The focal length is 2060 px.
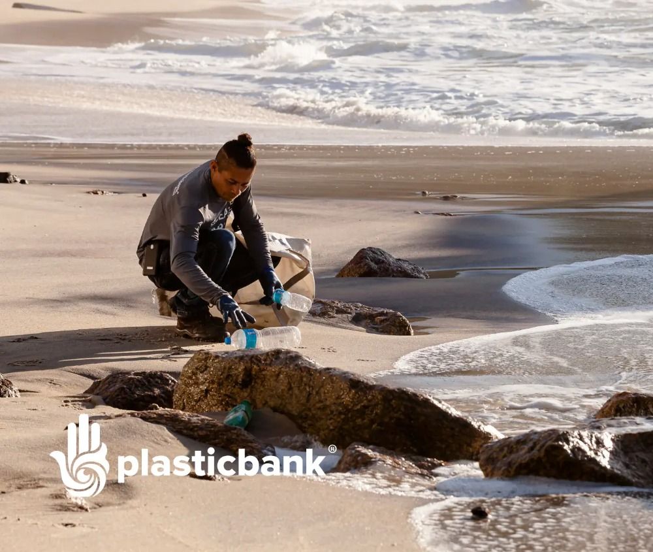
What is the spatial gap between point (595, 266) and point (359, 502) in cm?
962

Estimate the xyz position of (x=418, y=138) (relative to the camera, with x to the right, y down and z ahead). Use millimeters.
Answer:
(1903, -2844, 42719)

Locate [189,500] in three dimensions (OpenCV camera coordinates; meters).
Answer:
(-0.38, 0.63, 5.79)

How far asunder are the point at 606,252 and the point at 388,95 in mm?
39993

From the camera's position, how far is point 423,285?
564 inches

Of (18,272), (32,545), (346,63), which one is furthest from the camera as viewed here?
(346,63)

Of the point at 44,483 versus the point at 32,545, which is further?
the point at 44,483

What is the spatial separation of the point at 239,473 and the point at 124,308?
570 cm

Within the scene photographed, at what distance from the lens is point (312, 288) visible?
11.2 m

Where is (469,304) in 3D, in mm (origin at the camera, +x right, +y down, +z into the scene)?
(922, 181, 13305)

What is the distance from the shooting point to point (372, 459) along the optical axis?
22.2 feet

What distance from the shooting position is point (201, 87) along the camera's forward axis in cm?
6384

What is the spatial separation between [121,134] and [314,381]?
35105mm

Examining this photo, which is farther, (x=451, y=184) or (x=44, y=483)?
(x=451, y=184)

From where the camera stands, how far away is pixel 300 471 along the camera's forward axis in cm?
670

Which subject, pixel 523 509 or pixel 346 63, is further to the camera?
pixel 346 63

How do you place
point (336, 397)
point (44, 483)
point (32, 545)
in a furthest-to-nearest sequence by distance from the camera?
point (336, 397), point (44, 483), point (32, 545)

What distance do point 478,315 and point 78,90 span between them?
4712cm

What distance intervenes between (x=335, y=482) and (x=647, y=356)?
4.18 meters

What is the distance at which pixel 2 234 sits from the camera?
53.6ft

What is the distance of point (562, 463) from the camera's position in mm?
6359

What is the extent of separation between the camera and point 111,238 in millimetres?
16984

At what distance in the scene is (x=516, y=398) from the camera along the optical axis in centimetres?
880
